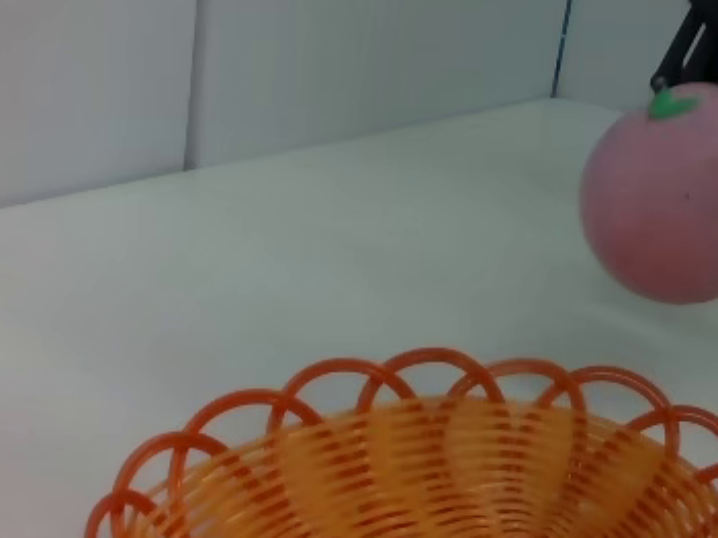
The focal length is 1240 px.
- The spot at <264, 500> — depth?
- 31.3 cm
- which one is more distant the spot at <522, 332> or the spot at <667, 494>
- the spot at <522, 332>
- Checking: how far is the spot at <665, 502> from my camera right now?
- 32.8 cm
- Between the spot at <522, 332> and the spot at <168, 309>, how far is it?
- 13.6 cm
